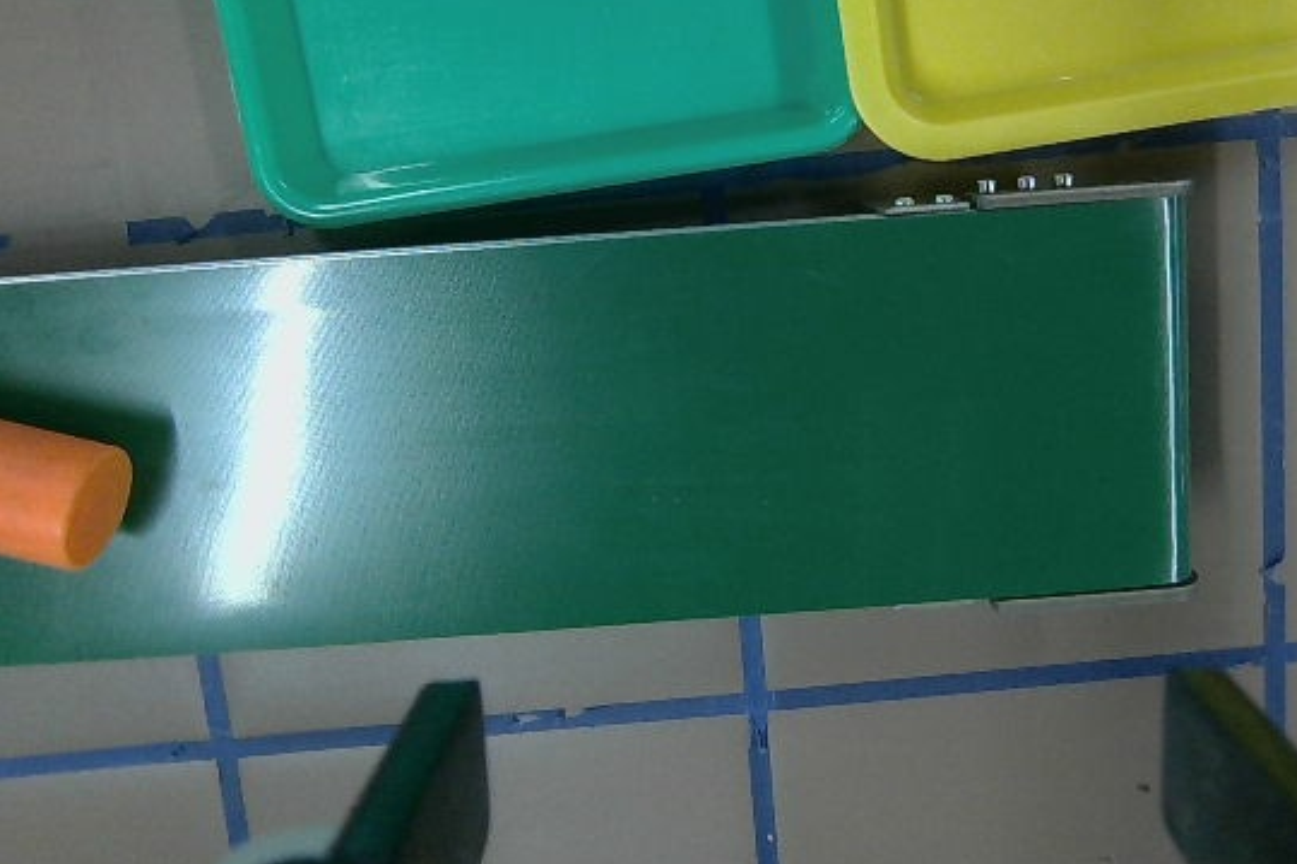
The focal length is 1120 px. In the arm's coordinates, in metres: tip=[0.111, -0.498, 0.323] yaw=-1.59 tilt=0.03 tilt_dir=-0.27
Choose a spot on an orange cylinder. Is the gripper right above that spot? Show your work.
Orange cylinder: at (42, 494)
Spot straight below the gripper: (764, 393)
Gap right in the picture ≈ -0.258 m
Gap up in the picture ≈ -0.027 m
Picture right, in the arm's axes = (cos(yaw), sin(yaw)) = (cos(-1.59), sin(-1.59)) = (-0.019, -1.000)
Picture up, in the arm's axes = (-sin(yaw), cos(yaw)) = (1.000, -0.019)
Move = gap right × picture right + gap up × picture up = -0.258 × (-0.019, -1.000) + (-0.027) × (1.000, -0.019) = (-0.022, 0.259) m
Goal = tip + move = (0.111, -0.498) + (-0.022, 0.259) = (0.089, -0.239) m
Length of the move = √((-0.022)² + 0.259²) = 0.260 m
Lined up (within 0.02 m)? 0.260 ≥ 0.02, so no
